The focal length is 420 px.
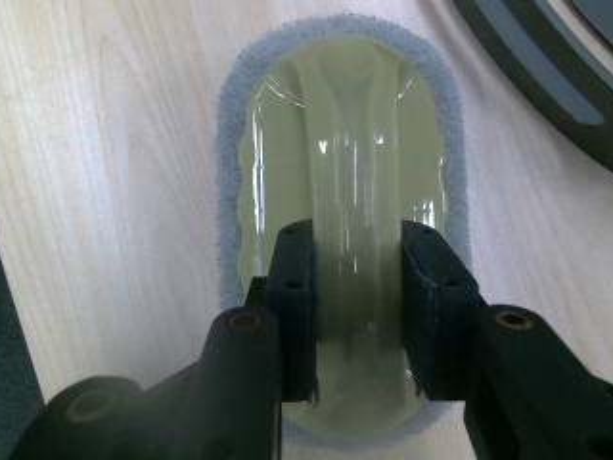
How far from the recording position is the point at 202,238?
0.17 m

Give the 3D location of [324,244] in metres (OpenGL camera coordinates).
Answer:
(0.004, -0.003, -0.093)

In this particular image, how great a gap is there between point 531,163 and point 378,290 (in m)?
0.11

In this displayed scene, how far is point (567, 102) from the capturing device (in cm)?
14.0

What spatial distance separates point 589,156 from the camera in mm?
156

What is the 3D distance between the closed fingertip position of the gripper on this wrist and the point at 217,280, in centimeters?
7.8

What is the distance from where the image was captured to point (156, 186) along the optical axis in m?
0.17

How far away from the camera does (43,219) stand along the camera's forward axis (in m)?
0.18

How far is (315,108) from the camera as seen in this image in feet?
0.31

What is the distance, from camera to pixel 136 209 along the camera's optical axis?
17.3cm

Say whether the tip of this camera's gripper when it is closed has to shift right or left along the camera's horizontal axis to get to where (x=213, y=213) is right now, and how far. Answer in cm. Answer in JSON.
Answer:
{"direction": "left", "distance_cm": 5.0}

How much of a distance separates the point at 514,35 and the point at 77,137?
0.17 meters

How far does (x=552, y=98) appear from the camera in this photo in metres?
0.14

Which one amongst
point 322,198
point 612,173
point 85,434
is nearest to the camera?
point 85,434

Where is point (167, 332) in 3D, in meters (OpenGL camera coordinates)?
(-0.058, -0.043, -0.175)

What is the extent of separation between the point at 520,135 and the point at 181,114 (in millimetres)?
134

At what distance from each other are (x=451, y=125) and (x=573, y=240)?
73 mm

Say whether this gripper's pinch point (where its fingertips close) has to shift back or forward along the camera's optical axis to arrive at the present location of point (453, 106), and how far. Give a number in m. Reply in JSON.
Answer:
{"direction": "forward", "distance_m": 0.025}

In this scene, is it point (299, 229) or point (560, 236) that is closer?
point (299, 229)

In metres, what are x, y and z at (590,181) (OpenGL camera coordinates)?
(0.110, 0.019, -0.157)

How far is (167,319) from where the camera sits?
17.5 cm

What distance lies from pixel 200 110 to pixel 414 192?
0.10m

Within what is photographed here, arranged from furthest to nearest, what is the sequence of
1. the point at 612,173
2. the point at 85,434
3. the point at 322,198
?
the point at 612,173
the point at 322,198
the point at 85,434

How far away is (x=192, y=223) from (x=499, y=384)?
136 mm

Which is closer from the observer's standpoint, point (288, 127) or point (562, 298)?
point (288, 127)

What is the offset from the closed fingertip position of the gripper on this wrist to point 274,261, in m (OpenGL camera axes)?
(-0.019, 0.000, 0.027)

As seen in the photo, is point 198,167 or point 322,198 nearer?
point 322,198
